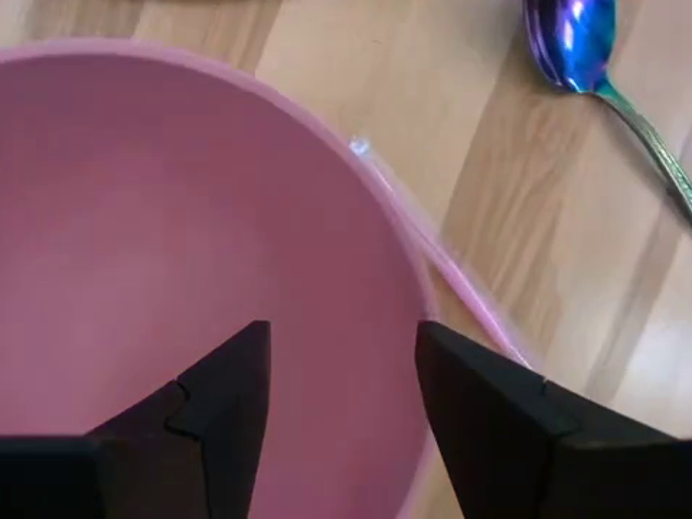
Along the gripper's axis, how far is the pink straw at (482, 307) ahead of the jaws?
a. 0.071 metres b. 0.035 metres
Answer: a.
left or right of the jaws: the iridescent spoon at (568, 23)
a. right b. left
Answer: a.
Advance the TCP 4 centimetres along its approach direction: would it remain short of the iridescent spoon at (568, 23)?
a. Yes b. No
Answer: a.
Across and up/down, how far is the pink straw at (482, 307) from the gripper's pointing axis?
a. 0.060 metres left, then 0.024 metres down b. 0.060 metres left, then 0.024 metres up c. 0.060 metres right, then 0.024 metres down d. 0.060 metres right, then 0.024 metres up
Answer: c.
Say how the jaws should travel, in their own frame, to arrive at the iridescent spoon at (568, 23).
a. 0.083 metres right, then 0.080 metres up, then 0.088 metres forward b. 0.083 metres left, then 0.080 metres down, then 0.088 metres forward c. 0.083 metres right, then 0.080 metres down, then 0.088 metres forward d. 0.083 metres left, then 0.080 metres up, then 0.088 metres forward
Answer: a.
